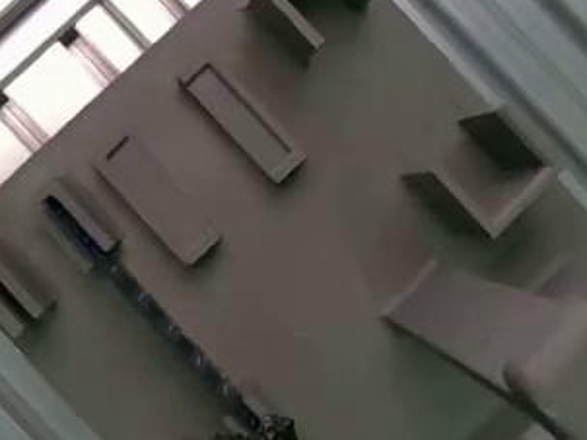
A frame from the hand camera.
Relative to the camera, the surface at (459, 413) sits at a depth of 0.33 metres.
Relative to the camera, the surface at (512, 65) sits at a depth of 0.33 metres.
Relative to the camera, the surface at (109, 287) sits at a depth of 0.31 metres.
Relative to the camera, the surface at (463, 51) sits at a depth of 0.33 metres.
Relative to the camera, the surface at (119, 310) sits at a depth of 0.31 metres.
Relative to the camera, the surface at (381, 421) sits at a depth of 0.33 metres.
